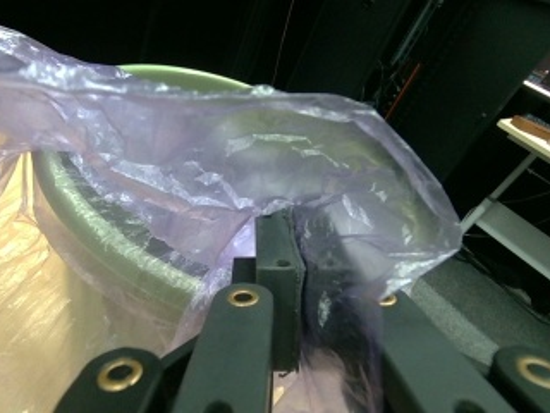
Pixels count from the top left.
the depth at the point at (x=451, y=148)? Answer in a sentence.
The distance between the camera and the point at (x=451, y=148) comes out to 5.3 feet.
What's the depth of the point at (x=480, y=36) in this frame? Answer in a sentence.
Seen from the camera, the point at (x=480, y=36) lies at a depth of 5.1 feet.
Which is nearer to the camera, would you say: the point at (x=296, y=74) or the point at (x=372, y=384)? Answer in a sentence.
Between the point at (x=296, y=74) and the point at (x=372, y=384), the one closer to the camera is the point at (x=372, y=384).
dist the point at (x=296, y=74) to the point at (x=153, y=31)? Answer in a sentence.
distance from the point at (x=296, y=74) to the point at (x=153, y=31) is roughly 2.0 feet
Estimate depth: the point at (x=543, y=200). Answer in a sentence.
Along the camera's viewing axis, the point at (x=543, y=200) is 5.8 feet out.
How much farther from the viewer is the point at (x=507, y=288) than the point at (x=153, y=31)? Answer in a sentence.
Relative to the camera, the point at (x=507, y=288) is deeper than the point at (x=153, y=31) by 1.6 feet.
